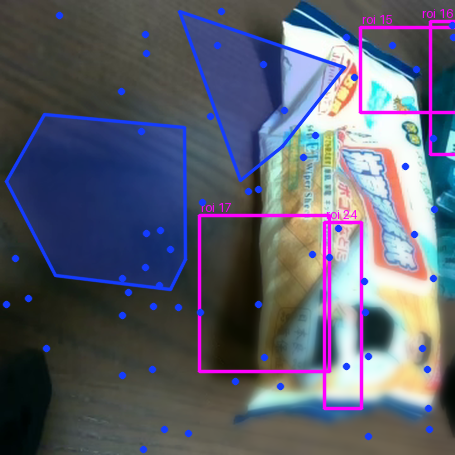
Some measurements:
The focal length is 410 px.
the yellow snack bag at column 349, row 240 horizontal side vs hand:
right
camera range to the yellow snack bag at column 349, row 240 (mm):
184
